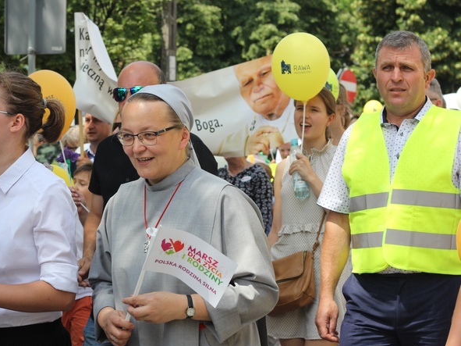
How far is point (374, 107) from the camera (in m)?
10.406
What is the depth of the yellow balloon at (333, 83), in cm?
721.5
